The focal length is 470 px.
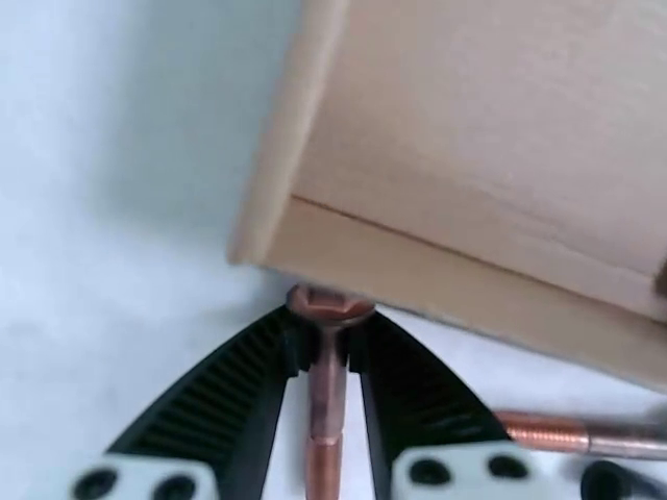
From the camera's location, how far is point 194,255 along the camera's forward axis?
129 millimetres

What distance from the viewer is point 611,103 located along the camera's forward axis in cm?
12.7

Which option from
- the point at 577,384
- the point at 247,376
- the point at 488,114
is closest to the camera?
the point at 247,376

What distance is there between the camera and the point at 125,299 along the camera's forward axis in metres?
0.130

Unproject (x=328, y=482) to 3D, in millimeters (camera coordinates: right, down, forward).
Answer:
(-2, 71, 144)

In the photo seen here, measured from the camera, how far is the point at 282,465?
0.492ft

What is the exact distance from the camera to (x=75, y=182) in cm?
12.1

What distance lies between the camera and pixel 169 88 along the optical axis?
0.118 meters

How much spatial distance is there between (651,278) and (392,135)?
90 mm

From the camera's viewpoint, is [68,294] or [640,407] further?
[640,407]

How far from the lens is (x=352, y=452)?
152 millimetres

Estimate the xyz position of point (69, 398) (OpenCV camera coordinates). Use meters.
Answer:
(-0.076, 0.043, 0.136)

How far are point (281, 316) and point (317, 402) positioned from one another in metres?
0.028

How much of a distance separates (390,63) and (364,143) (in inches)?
0.82

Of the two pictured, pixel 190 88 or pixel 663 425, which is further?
pixel 663 425

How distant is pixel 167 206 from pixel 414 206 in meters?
0.067

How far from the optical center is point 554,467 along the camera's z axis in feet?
0.516
